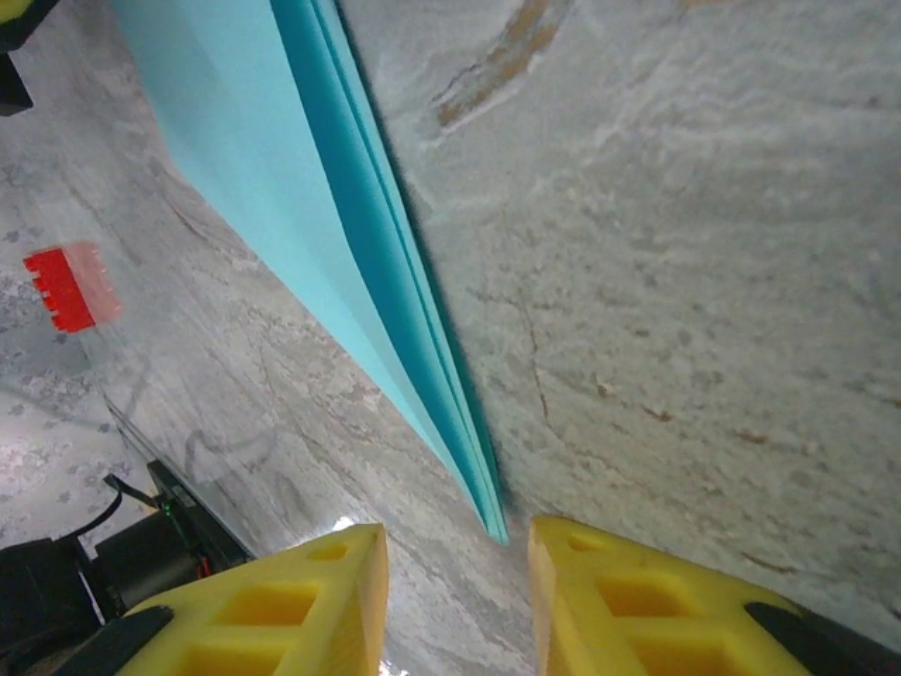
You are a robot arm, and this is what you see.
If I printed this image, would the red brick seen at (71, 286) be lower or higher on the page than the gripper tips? higher
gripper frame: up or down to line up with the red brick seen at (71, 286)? down
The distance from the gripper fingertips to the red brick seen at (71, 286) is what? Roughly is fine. roughly 45 centimetres
